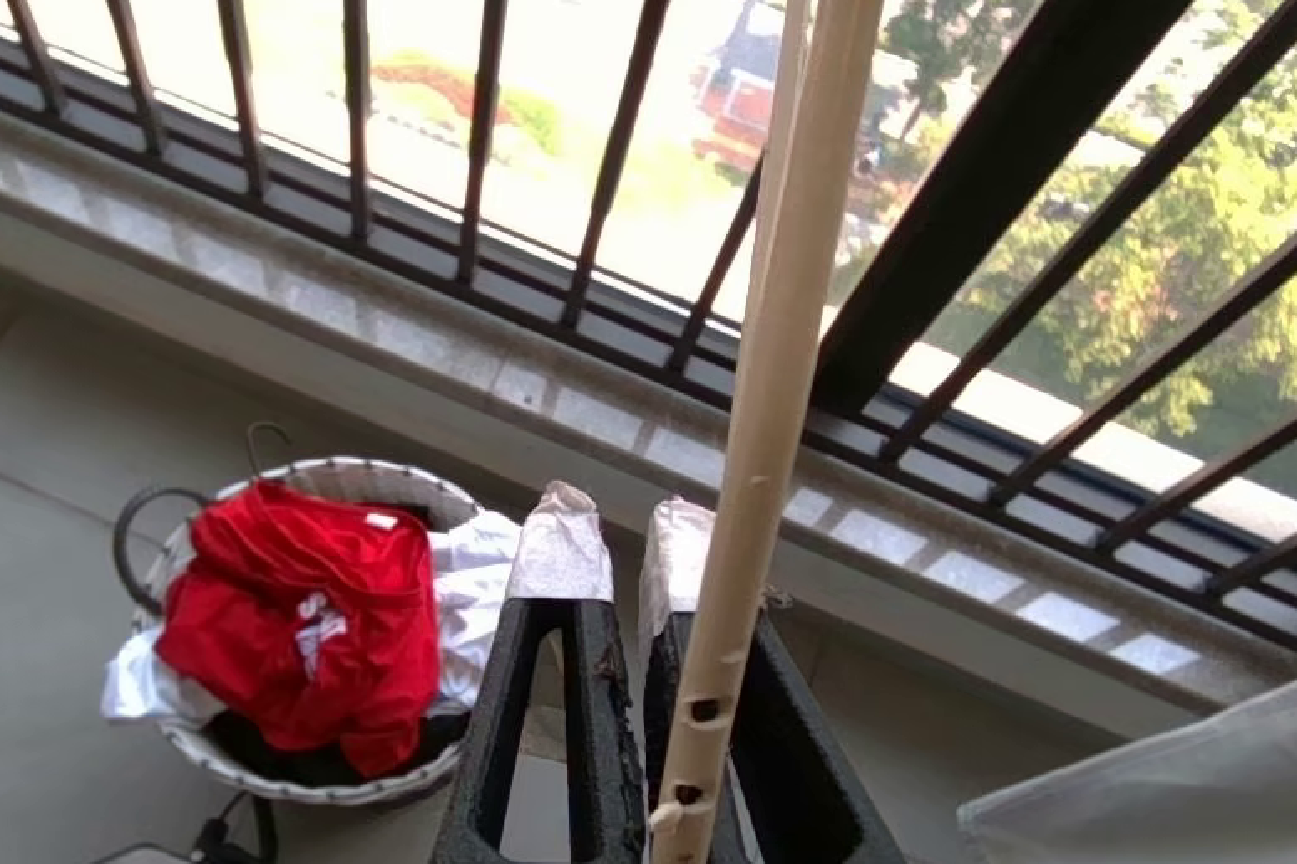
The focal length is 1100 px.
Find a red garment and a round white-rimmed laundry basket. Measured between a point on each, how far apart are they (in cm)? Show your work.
Red garment: pixel (300, 608), depth ~ 100.7 cm
Round white-rimmed laundry basket: pixel (352, 479), depth ~ 113.9 cm
Offset in the image plane ~ 13.2 cm
Depth offset = 113.9 - 100.7 = 13.2 cm
Distance = sqrt(offset in the image plane**2 + depth offset**2) = sqrt(13.2**2 + 13.2**2) = 18.7 cm
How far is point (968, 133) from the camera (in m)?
0.832
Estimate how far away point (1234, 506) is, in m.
1.130
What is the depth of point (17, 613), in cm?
138.6
